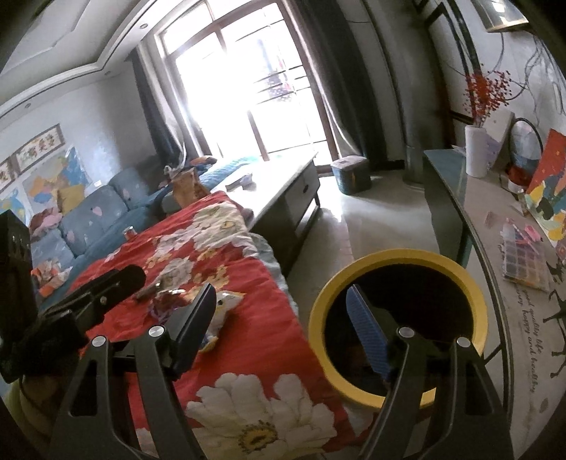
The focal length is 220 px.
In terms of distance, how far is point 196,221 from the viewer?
2.013 feet

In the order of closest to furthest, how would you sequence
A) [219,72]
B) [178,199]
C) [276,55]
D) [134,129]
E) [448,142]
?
[178,199] < [448,142] < [276,55] < [219,72] < [134,129]

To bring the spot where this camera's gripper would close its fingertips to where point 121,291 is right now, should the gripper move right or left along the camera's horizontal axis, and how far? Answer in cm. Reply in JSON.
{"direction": "left", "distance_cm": 10.3}

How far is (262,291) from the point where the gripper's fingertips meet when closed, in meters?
0.17

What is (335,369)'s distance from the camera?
22.6cm

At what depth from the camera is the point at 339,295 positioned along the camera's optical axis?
0.34 metres

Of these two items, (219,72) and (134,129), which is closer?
(219,72)

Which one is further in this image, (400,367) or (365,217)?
(365,217)

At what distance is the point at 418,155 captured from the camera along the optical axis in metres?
1.33

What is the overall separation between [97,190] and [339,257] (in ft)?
9.60

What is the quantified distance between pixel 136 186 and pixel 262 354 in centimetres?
301.3

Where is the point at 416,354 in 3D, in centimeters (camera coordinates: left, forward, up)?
(-4.9, 5.8, -4.4)

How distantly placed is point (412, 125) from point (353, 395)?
167.2cm

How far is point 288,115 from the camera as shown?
2.12 metres

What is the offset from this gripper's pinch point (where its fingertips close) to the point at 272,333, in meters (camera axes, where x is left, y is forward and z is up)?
(0.011, 0.097, -0.077)

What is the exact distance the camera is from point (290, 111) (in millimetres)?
2077

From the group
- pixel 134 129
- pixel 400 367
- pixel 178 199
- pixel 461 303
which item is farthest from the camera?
pixel 134 129

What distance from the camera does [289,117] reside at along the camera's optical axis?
212.7cm

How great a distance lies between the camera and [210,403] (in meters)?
0.16

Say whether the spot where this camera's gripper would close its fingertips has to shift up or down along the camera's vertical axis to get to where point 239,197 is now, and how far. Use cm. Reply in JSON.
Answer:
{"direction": "up", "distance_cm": 22.8}

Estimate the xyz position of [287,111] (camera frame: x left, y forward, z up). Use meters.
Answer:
(-0.069, 2.090, 1.308)

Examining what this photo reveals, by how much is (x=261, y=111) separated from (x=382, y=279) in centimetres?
236.3

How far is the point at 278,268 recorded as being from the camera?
464 millimetres

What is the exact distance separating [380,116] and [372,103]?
0.460 ft

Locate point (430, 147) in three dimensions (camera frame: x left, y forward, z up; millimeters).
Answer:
(-1115, 1250, 638)

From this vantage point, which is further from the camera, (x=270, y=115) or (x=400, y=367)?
(x=270, y=115)

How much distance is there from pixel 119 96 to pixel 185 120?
58.27 inches
